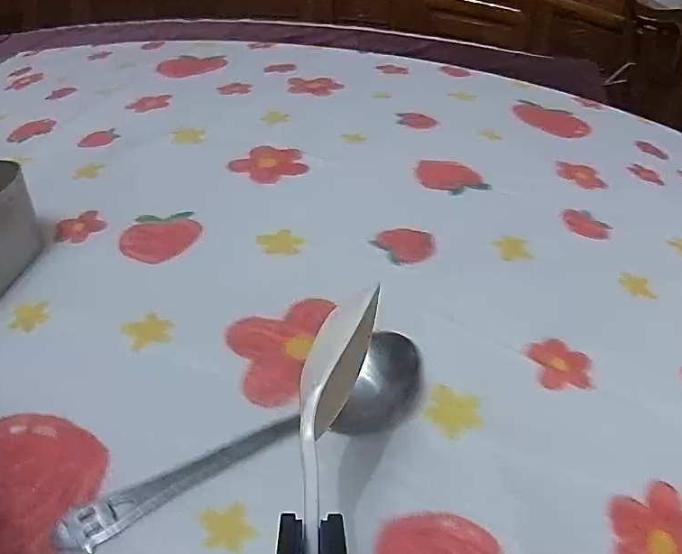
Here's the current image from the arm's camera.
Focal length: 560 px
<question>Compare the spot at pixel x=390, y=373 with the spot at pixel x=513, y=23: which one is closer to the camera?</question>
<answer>the spot at pixel x=390, y=373</answer>
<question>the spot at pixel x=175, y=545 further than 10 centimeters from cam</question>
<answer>yep</answer>
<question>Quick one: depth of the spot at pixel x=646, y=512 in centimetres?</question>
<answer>about 19.1 centimeters</answer>
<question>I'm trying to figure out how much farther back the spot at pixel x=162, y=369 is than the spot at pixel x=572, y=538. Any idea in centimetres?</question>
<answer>about 5.7 centimeters</answer>
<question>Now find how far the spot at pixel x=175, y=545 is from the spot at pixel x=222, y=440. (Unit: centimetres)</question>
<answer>about 4.9 centimeters</answer>
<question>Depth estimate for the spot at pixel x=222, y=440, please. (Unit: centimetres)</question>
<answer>about 21.2 centimeters</answer>
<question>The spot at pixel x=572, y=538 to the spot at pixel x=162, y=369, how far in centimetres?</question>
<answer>about 18.9 centimeters</answer>
